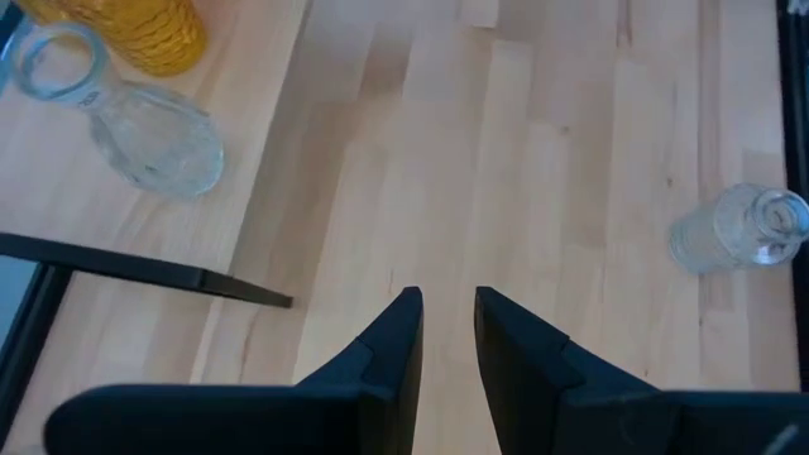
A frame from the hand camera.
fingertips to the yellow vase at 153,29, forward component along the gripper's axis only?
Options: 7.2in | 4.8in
7.2in
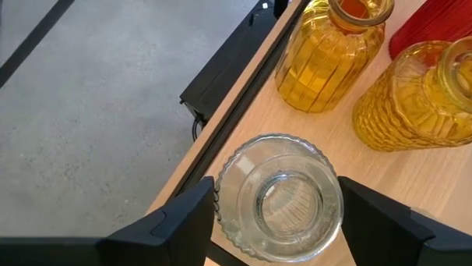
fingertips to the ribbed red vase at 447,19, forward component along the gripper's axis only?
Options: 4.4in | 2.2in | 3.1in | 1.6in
4.4in
